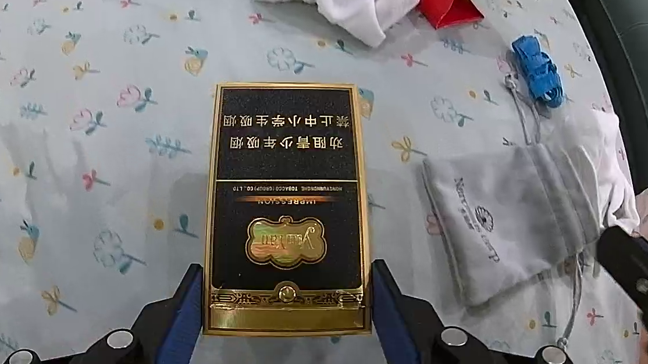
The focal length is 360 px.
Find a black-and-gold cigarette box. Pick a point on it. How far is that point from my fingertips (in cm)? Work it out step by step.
Where the fingertips would meet: pixel (283, 269), depth ≈ 13.1 cm
Black-and-gold cigarette box: pixel (287, 205), depth ≈ 11.8 cm
Ahead = object depth - fingertip depth = 11.8 - 13.1 = -1.3 cm
Right of the fingertips ≈ 0.1 cm
Down from the fingertips ≈ -2.5 cm
Total distance = √(ahead² + right² + down²) = √((-1.3)² + 0.1² + (-2.5)²) = 2.8 cm
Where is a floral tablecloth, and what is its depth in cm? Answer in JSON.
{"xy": [22, 147], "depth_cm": 16.6}
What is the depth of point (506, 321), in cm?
14.2
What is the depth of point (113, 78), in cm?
18.7
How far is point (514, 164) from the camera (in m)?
0.174
